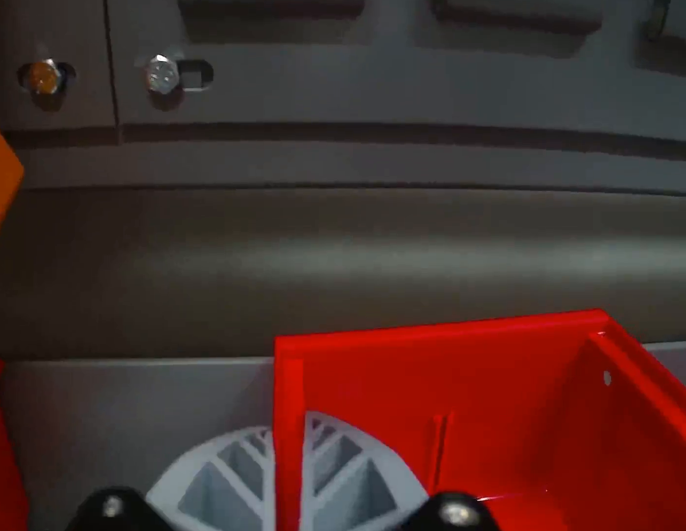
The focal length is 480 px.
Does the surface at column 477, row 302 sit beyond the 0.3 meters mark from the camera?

No.

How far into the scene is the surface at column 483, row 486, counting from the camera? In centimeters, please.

16.6 centimeters.

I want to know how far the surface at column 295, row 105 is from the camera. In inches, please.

5.5 inches.

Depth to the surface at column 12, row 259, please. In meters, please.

0.146 meters.

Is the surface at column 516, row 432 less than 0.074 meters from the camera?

No.

